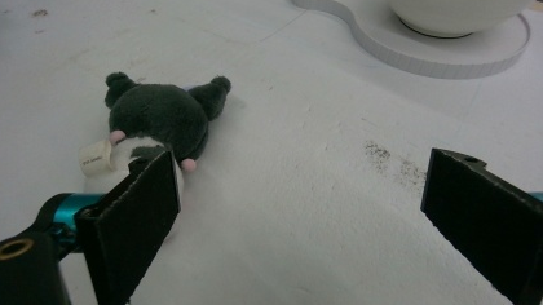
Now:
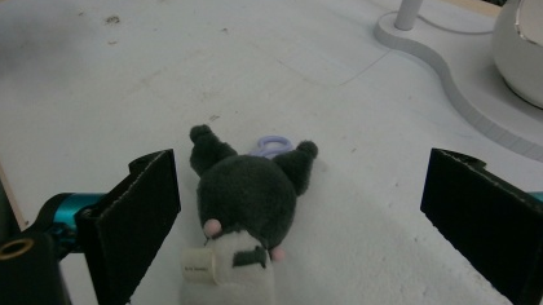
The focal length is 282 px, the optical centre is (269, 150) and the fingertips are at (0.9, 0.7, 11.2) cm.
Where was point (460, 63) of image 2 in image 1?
[363, 10]
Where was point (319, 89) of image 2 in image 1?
[241, 47]
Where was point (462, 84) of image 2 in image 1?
[364, 26]
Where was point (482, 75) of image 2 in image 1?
[381, 17]
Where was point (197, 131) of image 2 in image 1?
[112, 77]
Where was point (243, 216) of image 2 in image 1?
[146, 125]
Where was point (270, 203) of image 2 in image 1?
[173, 113]
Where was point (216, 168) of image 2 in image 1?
[124, 94]
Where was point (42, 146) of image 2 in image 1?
out of view
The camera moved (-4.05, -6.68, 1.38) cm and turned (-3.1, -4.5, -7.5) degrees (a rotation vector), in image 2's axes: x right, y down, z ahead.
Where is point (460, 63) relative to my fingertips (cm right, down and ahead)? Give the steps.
Match in image 1: (363, 10)
Lens distortion: small
Corrected for the turn = (363, 10) rotated by (3.1, 4.5, 7.5) degrees = (411, 1)
Disparity in y = 1 - 63 = -62 px
Pixels from centre = 1 - 150 = -149 px
Depth = (focal length * move down - pixels from centre * move ahead) / disparity = (282 * (-6.68) - (-149) * 1.38) / (-62) = (-1883.76 - (-205.62)) / (-62) = -1678.14 / (-62) = 27.1 cm
Right of the camera ≈ 18.5 cm
Down from the camera ≈ -8.5 cm
From the fingertips = (right, down, depth) - fingertips = (18.5, -8.5, 27.1) - (0.9, 0.7, 11.2) = (17.6, -9.2, 15.9) cm
Between the fingers? no
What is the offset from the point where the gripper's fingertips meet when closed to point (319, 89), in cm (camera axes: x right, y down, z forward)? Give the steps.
Match in image 1: (241, 47)
Lens distortion: small
Corrected for the turn = (241, 47) rotated by (3.1, 4.5, 7.5) degrees = (278, 28)
Disparity in y = 28 - 89 = -61 px
Pixels from centre = 28 - 150 = -122 px
Depth = (focal length * move down - pixels from centre * move ahead) / disparity = (282 * (-6.68) - (-122) * 1.38) / (-61) = (-1883.76 - (-168.36)) / (-61) = -1715.4 / (-61) = 28.1 cm
Right of the camera = (x - centre x) * depth / focal length = (319 - 269) * 28.1 / 282 = 5.0 cm
Down from the camera = (y - centre y) * depth / focal length = (89 - 150) * 28.1 / 282 = -6.1 cm
From the fingertips = (right, down, depth) - fingertips = (5.0, -6.1, 28.1) - (0.9, 0.7, 11.2) = (4.1, -6.8, 16.9) cm
Between the fingers? no
